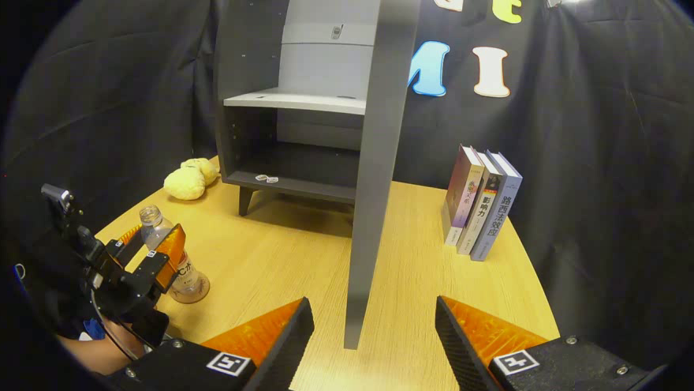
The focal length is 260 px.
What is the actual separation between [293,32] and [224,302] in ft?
2.402

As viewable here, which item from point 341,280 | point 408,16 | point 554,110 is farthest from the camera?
point 554,110

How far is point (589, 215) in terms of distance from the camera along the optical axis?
53.9cm

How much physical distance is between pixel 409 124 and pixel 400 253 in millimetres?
615

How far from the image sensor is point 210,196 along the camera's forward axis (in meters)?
0.681

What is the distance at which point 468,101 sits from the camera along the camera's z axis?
0.867 meters

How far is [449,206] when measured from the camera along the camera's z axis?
0.604 m

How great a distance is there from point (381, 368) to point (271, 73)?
74.1cm

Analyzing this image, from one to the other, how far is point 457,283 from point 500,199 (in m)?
0.219

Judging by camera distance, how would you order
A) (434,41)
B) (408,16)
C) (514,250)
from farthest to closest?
(434,41) > (514,250) > (408,16)

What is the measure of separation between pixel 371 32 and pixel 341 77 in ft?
0.524

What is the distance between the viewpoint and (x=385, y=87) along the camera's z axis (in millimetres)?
87

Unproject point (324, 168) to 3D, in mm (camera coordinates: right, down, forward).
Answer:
(-54, -72, 598)

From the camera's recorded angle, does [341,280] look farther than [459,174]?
No

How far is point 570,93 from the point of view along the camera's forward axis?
59.7 centimetres

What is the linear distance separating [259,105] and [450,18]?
98.7cm

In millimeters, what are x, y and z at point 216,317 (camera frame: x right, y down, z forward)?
(-237, 243, 350)

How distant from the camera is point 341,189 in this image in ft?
1.715

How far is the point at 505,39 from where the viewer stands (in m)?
0.752

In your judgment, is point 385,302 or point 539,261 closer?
point 385,302

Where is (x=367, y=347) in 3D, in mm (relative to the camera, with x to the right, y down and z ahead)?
(25, 277, 336)

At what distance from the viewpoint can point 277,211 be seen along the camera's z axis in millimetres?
652

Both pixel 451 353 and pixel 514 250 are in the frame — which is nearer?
pixel 451 353
